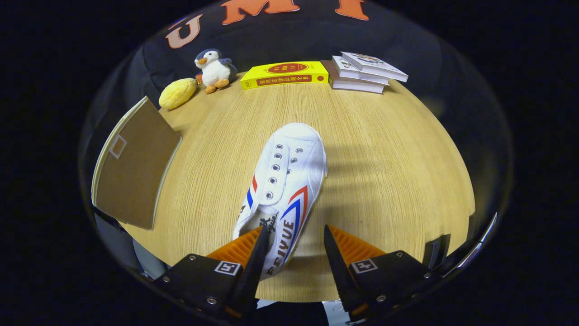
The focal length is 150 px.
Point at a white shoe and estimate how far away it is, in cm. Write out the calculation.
Position in the image: (285, 190)
Edge pixels: (249, 187), (310, 212)
Size in pixels = √((310 − 249)² + (212 − 187)²) = 66 px
True size ≈ 7.3 cm
Distance = focal length × true size / size in pixels = 150 × 7.3 / 66 = 16.6 cm
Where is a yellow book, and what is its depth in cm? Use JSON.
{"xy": [285, 74], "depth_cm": 33.5}
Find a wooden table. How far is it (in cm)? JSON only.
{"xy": [384, 181], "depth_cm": 19.8}
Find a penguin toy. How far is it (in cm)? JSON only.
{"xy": [215, 70], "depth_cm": 34.6}
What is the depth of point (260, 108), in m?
0.311
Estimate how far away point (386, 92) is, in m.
0.331
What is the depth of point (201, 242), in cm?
16.6
